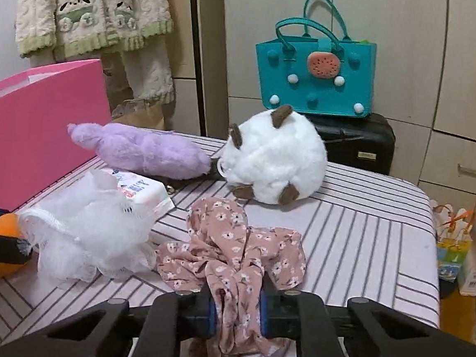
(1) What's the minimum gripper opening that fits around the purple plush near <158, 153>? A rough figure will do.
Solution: Close to 4 cm.
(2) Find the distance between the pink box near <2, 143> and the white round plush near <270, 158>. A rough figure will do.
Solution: Somewhere around 24 cm.
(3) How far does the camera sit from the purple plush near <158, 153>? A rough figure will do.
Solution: The depth is 23 cm.
